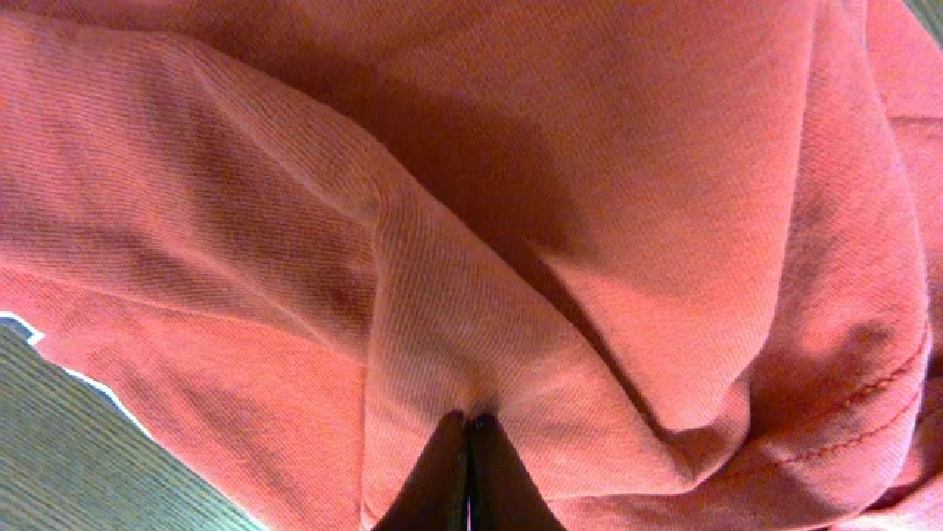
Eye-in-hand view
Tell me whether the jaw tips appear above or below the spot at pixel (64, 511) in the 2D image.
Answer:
In the 2D image, the jaw tips are above the spot at pixel (64, 511).
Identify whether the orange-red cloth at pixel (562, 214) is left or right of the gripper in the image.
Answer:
Right, no doubt.
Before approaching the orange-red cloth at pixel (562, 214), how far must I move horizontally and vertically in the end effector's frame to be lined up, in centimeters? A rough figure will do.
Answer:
To center the orange-red cloth at pixel (562, 214) on the tool axis, the gripper moves 2 cm right and 4 cm up.
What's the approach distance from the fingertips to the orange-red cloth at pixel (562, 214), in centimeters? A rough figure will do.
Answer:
The orange-red cloth at pixel (562, 214) is 1 cm ahead.
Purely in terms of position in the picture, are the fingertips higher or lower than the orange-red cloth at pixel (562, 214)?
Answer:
The fingertips are lower in the picture.
